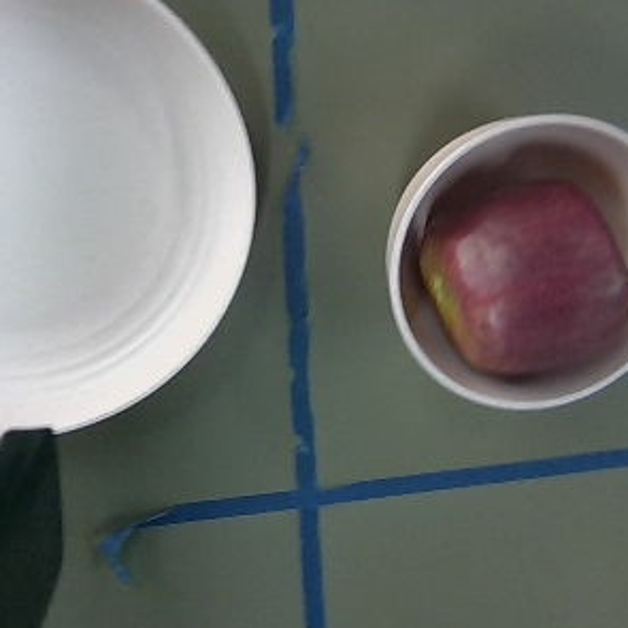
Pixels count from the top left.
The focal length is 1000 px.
1. Ignore everything else; how wide is the apple at <524, 269>?
Options: 71 mm | 177 mm | 280 mm | 112 mm
71 mm
2. How much distance separates the camera from the apple at <524, 269>?
Options: 583 mm | 368 mm
368 mm
3. What's the distance from my viewpoint to the bowl at <595, 154>?
Options: 394 mm | 270 mm
394 mm
